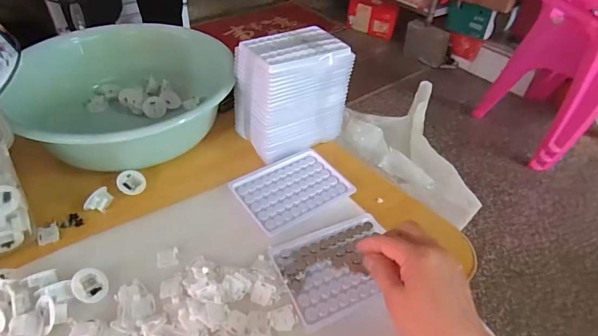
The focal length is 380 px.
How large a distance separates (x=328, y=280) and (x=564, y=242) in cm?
138.5

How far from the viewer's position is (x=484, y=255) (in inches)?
52.64

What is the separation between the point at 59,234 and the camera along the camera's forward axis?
1.381ft

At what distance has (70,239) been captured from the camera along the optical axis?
16.65 inches

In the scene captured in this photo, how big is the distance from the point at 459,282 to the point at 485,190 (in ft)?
4.795

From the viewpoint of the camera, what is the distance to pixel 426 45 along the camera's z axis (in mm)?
2354

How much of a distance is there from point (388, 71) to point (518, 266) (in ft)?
5.261

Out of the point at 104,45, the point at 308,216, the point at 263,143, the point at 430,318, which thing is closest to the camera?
the point at 430,318

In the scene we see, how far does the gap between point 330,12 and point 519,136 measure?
152.6 cm

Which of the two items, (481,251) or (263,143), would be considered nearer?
(263,143)

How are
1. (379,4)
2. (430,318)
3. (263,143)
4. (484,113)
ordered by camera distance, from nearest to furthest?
(430,318), (263,143), (484,113), (379,4)

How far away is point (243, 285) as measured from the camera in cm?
36.7

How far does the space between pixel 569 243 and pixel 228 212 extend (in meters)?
1.445

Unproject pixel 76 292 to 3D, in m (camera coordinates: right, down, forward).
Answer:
(-0.201, 0.113, 0.340)

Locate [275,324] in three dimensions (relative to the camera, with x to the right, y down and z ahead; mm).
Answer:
(-21, 144, 348)

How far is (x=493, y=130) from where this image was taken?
6.359 feet

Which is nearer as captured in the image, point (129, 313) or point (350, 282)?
point (129, 313)

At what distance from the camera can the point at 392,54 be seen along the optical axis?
8.202 ft

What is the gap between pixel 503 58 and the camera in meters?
2.129

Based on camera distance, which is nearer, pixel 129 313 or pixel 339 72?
pixel 129 313

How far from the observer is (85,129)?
0.523 m

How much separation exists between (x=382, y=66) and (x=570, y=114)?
124.2cm

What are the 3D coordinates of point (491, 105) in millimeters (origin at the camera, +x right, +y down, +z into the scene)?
(984, -321, 1944)
